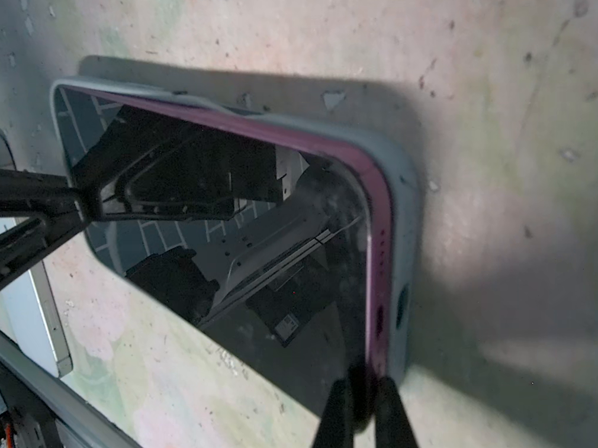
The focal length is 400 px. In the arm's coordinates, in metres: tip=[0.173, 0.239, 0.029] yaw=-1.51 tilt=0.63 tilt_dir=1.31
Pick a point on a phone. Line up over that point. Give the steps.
Phone: at (256, 216)
Spot straight below the gripper: (390, 355)
Gap right in the image ≈ -0.037 m
Gap up in the image ≈ 0.032 m
Image right, in the arm's axes = (cos(yaw), sin(yaw)) = (cos(-1.51), sin(-1.51)) = (0.061, -0.998)
Image up, in the arm's axes = (-sin(yaw), cos(yaw)) = (0.998, 0.061)
Move = gap right × image right + gap up × image up = -0.037 × (0.061, -0.998) + 0.032 × (0.998, 0.061) = (0.030, 0.039) m
Goal = tip + move = (0.173, 0.239) + (0.030, 0.039) = (0.203, 0.278) m
Length of the move = √(0.030² + 0.039²) = 0.049 m
Already lined up (within 0.02 m)? 0.049 ≥ 0.02, so no
